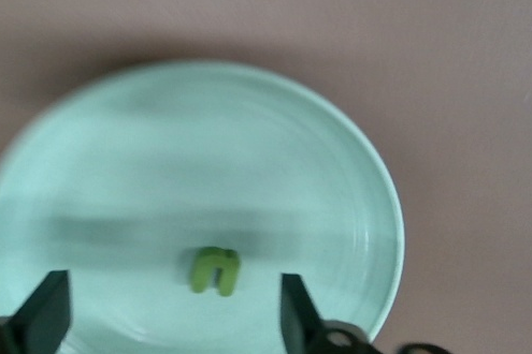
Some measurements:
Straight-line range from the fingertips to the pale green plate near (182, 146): 0.066 metres.
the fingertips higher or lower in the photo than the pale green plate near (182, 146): Lower.
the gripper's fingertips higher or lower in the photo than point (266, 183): Lower.
